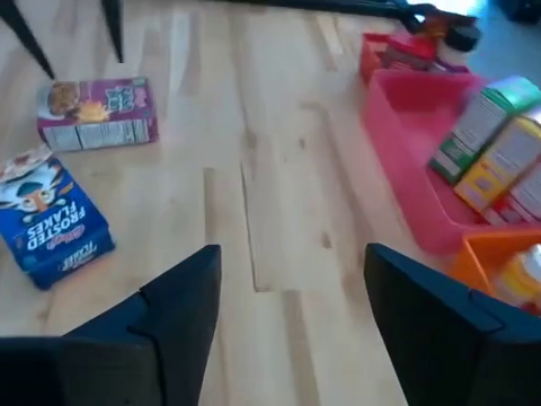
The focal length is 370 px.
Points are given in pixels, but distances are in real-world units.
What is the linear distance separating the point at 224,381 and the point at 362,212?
0.769 feet

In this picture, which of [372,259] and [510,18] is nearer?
[372,259]

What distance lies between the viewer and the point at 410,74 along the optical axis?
0.504 meters

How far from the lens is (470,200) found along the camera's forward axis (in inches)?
17.72

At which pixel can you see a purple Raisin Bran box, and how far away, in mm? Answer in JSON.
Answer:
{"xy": [96, 113], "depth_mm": 392}

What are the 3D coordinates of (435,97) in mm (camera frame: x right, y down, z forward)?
(244, -156, 541)

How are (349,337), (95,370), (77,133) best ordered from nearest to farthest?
1. (95,370)
2. (349,337)
3. (77,133)

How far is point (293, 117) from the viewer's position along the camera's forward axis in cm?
50.7

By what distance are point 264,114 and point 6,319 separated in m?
0.363

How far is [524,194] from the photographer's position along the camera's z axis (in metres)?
0.380

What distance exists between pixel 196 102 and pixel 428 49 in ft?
1.102

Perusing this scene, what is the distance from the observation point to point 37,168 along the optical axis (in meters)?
0.336

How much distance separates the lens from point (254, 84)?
1.767ft

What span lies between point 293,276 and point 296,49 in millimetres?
418

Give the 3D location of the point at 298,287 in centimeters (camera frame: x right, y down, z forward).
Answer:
(2.7, 8.1, 35.6)

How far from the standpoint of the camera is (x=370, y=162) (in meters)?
0.478

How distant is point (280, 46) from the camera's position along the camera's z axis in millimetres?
610
